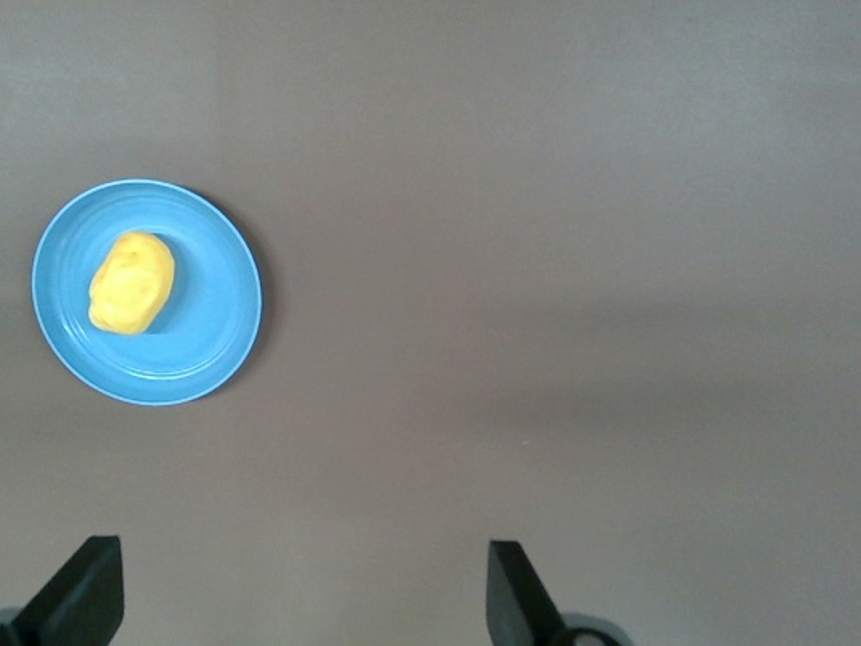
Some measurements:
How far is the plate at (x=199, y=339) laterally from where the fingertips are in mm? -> 122 millimetres to the left
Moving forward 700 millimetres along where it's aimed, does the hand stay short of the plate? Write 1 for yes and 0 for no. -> 0
